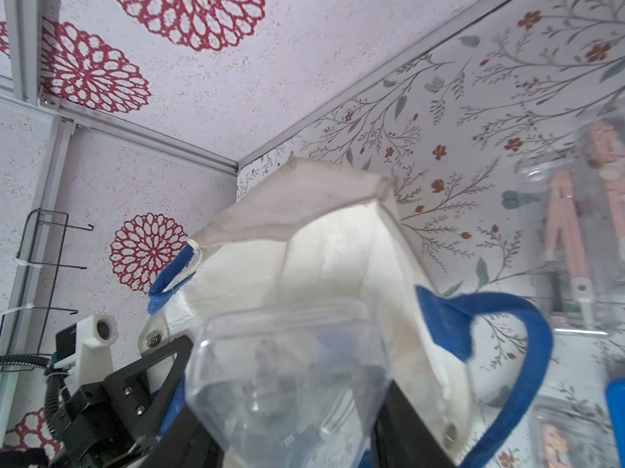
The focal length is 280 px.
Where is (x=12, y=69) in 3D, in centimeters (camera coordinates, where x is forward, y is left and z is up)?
(40.3, 46.6, 23.8)

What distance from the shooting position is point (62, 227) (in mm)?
494

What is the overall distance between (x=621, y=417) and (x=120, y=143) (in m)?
0.811

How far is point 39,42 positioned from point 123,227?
1.047ft

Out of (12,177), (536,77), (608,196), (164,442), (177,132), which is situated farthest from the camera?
(177,132)

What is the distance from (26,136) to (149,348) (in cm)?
50.5

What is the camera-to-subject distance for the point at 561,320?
0.258 m

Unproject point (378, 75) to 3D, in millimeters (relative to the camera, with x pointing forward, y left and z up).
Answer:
(444, -103, 234)

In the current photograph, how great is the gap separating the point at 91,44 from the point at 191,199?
34.6 centimetres

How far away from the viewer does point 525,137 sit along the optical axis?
0.293m

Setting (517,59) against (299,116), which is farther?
(299,116)

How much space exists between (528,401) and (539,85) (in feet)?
0.914

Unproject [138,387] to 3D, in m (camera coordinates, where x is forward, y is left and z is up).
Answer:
(0.254, 0.160, -0.131)

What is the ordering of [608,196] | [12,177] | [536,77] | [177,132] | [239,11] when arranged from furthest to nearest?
[177,132] > [12,177] > [239,11] > [536,77] > [608,196]

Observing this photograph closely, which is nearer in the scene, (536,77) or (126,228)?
(536,77)

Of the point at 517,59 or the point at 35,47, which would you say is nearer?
the point at 517,59

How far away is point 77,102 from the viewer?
52.2 cm

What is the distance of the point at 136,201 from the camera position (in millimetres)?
606

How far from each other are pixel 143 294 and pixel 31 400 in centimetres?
22.3

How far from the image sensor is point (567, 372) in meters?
0.252

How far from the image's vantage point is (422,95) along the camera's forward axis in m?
0.380

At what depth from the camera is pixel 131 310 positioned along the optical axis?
22.66 inches

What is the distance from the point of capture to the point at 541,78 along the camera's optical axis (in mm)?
290
